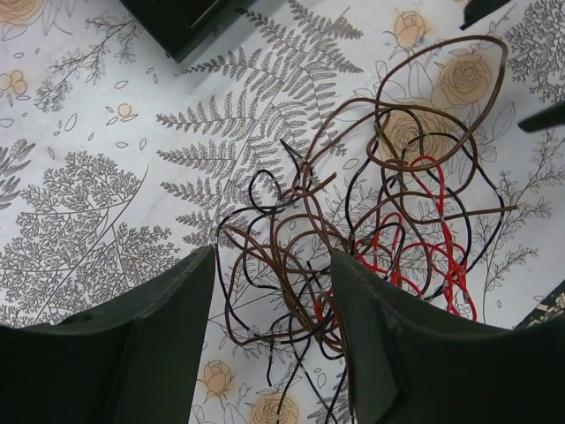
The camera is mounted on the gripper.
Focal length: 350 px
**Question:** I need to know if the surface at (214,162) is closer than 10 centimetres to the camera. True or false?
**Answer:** false

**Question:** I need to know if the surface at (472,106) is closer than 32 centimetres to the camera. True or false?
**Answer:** true

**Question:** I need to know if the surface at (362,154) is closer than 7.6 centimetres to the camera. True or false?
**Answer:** false

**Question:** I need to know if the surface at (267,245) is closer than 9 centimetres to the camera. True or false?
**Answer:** false

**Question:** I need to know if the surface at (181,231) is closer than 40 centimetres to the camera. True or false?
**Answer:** true

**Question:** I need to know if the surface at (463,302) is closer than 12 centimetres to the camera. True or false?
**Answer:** false

